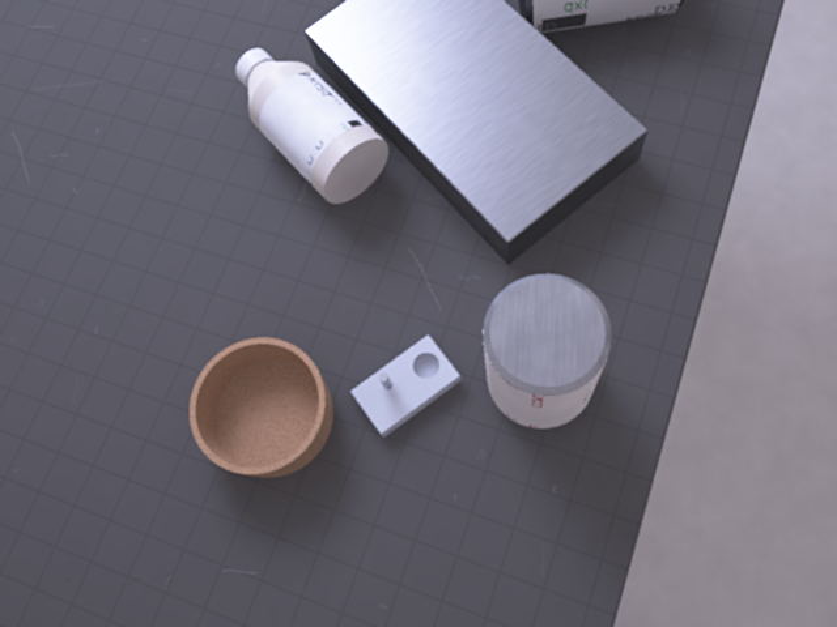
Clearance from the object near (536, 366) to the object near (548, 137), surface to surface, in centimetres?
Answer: 5.1cm
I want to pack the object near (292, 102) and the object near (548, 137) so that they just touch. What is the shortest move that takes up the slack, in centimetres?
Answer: 1.2cm
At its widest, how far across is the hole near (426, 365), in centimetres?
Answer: 1.9cm
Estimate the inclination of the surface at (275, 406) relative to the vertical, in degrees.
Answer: 90 deg
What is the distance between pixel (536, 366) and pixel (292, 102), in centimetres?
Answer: 27.8cm
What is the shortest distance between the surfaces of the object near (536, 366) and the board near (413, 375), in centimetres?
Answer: 1.9cm
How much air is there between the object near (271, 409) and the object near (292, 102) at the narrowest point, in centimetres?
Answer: 11.5cm
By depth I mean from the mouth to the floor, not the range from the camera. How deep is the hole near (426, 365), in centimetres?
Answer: 0.8cm
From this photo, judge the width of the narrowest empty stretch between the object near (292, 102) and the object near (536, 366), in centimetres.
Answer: 16.4cm
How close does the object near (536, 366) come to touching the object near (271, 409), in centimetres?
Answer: 10.9cm
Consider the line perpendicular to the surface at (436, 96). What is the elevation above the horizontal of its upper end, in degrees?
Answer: 90 deg
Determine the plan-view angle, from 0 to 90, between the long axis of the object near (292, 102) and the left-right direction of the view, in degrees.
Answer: 49 deg
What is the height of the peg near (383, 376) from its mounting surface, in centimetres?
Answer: 2.4cm
